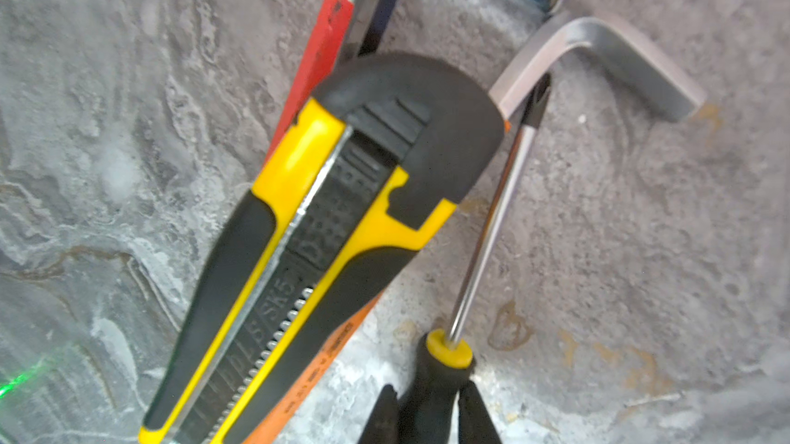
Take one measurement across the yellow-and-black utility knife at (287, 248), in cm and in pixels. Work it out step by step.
Actual span ≈ 3.6 cm
Opposite edges: (235, 209), (363, 305)
Span in the image = √((363 − 235)² + (305 − 209)²) = 160 px
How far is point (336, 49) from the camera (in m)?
0.077
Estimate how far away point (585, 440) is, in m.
0.105
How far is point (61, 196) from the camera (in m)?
0.112
